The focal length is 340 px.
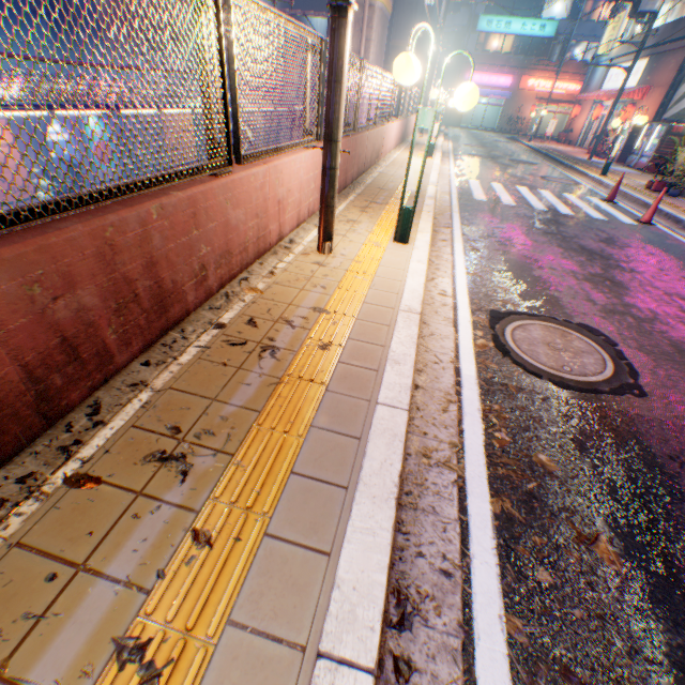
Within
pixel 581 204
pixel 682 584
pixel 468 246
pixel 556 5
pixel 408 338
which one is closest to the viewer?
pixel 682 584

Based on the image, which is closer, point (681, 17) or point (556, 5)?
point (681, 17)

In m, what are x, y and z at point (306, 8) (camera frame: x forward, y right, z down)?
(25.23, -2.64, -24.64)

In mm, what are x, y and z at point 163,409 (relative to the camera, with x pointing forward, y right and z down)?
(2172, -1137, 424)

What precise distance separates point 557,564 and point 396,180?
30.1 feet

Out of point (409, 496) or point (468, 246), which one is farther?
point (468, 246)

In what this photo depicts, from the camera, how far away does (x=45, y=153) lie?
21.5 meters

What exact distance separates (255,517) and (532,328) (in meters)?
3.56

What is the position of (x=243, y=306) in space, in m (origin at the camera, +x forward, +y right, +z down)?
(3.26, -0.94, -0.34)

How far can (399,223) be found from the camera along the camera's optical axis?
16.3 ft

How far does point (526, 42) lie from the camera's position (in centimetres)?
3622

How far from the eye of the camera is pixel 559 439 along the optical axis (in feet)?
8.46

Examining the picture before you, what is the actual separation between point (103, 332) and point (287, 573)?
176 centimetres

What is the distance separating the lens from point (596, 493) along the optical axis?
87.7 inches

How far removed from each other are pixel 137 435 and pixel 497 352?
3.13 meters

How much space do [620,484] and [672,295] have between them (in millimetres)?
4431

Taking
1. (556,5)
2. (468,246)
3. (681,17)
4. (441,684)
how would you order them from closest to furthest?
(441,684) → (468,246) → (681,17) → (556,5)

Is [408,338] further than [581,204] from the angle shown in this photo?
No

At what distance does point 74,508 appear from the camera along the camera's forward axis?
5.37ft

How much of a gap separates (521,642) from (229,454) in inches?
66.2

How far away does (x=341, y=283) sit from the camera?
3844 mm

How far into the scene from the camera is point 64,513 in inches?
63.7

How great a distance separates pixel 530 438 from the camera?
8.39ft
